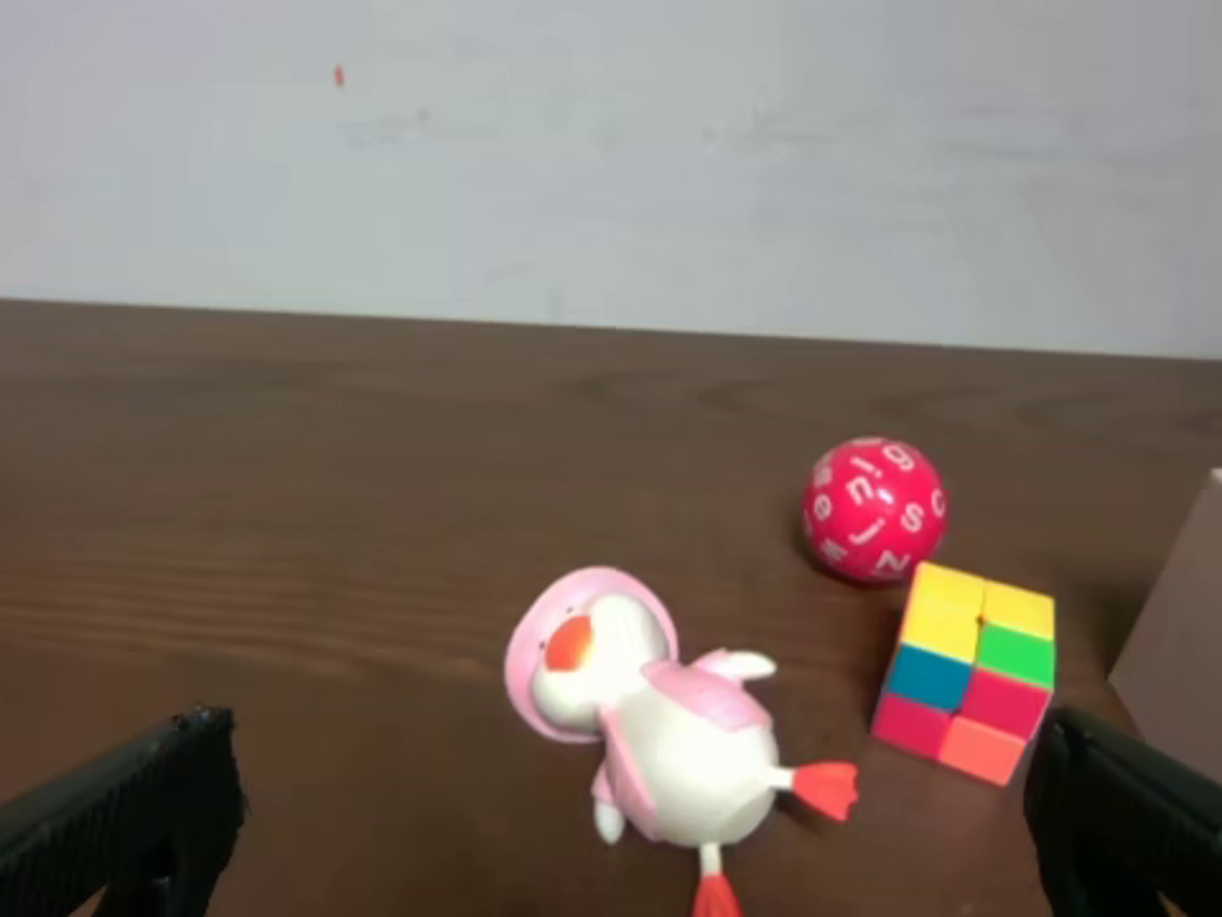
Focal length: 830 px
**Question:** If this photo were rotated 180 degrees, which would then sit nearer the bottom edge, the red toy or the colour cube located at (963,701)? Return JSON.
**Answer:** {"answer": "the red toy"}

**Question:** Which side should I shove the red toy from, right or left, so it slides out of the frame across the closer side edge? Return JSON.
**Answer:** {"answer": "left"}

**Question:** Which border of the image, left or right, is farther from the red toy? Return JSON.
**Answer:** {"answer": "left"}

